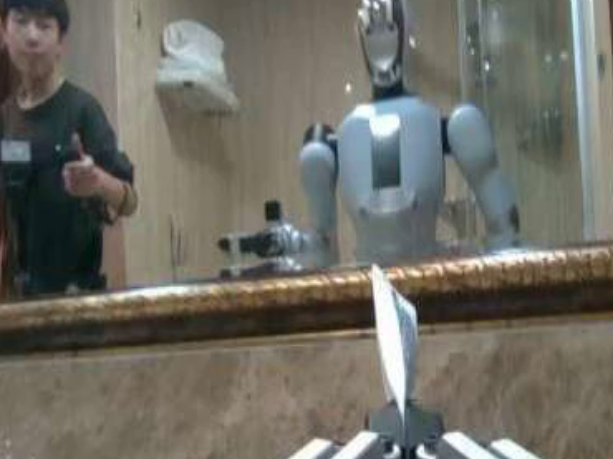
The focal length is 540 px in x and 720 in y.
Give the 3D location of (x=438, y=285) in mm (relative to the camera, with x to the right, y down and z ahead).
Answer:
(130, 42, 518)

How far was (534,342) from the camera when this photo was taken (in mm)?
495

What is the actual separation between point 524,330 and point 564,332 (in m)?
0.037

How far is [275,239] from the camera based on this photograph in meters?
1.236

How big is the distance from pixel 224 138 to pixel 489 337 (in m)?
2.753

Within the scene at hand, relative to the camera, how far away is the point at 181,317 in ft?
2.010

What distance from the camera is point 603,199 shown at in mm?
1668

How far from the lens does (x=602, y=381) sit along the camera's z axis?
0.473 m

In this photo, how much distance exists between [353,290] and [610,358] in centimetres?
25.2

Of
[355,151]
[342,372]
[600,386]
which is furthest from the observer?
[355,151]

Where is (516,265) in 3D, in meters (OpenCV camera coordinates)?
(0.199, 0.026, 0.489)

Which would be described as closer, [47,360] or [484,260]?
[484,260]

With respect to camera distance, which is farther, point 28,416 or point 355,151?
point 355,151

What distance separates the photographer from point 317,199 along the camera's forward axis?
148.8 cm

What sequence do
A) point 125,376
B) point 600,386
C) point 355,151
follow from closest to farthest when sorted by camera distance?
point 600,386
point 125,376
point 355,151

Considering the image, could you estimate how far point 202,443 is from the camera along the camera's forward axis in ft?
1.993

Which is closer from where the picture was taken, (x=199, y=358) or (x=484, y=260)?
(x=484, y=260)

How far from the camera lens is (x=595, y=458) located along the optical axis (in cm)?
47.2

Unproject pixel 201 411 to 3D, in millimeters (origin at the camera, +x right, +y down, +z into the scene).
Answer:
(-115, 152, 609)

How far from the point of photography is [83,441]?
657mm

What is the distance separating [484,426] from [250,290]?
0.260m

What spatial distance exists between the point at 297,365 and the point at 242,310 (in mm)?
74

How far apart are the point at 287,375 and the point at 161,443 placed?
0.533 feet
